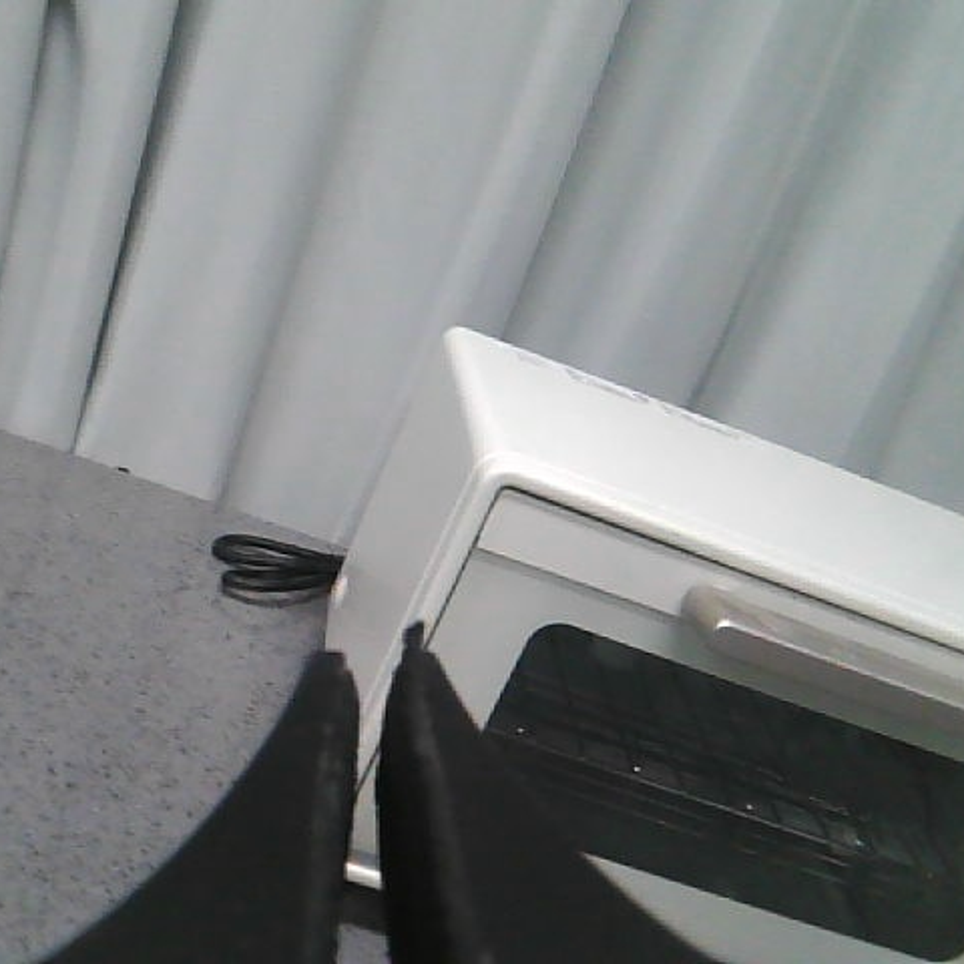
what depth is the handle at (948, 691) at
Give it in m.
Around 0.339 m.
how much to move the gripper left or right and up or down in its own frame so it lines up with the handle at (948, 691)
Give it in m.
0.197 m right, 0.126 m down.
